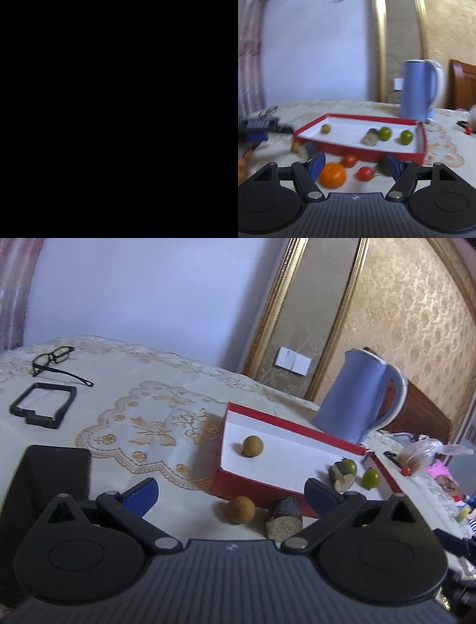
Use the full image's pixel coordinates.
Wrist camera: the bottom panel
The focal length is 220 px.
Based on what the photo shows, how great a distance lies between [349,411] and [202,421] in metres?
0.352

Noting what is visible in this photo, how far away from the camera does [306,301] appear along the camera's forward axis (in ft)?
2.822

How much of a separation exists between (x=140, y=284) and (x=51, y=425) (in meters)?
0.874

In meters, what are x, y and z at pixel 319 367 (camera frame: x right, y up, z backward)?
(0.429, 0.290, -1.004)

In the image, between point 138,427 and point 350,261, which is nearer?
point 138,427

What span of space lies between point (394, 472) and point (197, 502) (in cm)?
51.6

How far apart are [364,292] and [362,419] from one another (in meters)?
0.932

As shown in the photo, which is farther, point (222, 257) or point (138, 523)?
point (222, 257)

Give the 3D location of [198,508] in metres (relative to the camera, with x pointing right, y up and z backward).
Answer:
(-0.031, -0.077, -0.194)

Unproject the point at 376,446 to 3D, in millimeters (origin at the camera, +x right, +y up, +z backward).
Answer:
(447, -65, -579)

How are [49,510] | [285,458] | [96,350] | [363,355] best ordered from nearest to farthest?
1. [49,510]
2. [285,458]
3. [363,355]
4. [96,350]

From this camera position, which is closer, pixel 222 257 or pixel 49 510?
pixel 49 510

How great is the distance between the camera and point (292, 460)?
1.085ft

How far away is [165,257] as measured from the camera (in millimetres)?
740

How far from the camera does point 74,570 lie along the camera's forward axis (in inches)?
1.51

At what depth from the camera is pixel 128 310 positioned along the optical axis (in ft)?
2.698

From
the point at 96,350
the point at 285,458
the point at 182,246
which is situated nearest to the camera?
the point at 285,458

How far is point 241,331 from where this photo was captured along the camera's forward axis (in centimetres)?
96.4

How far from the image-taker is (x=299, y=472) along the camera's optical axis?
1.007ft

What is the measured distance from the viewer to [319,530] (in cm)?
6.5

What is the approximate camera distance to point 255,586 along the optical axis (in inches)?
1.69

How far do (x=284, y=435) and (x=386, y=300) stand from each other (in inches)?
49.31

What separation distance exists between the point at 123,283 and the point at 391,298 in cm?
147.6
